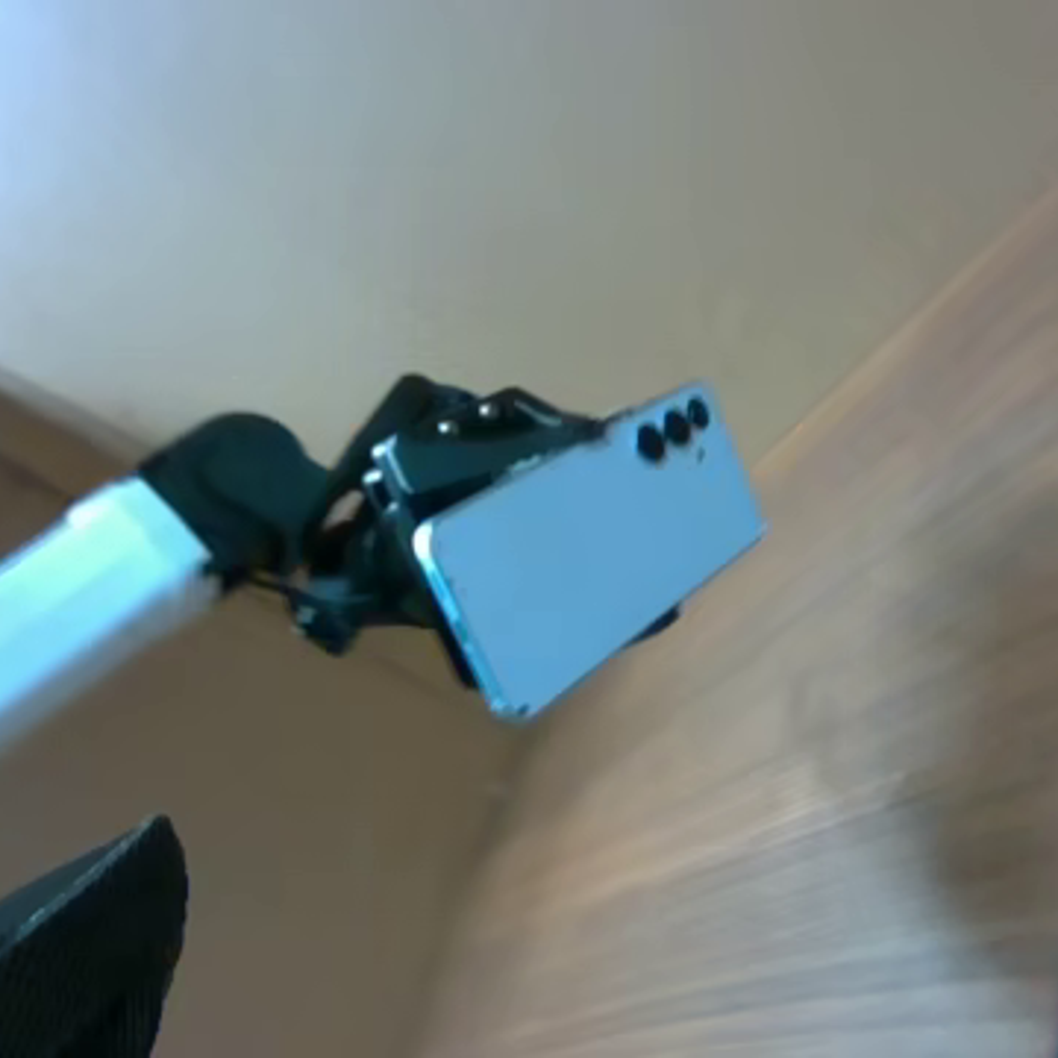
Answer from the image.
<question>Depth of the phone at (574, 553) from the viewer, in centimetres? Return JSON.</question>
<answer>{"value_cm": 32.1}</answer>
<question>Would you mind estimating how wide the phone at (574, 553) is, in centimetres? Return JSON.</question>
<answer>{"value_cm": 7.0}</answer>
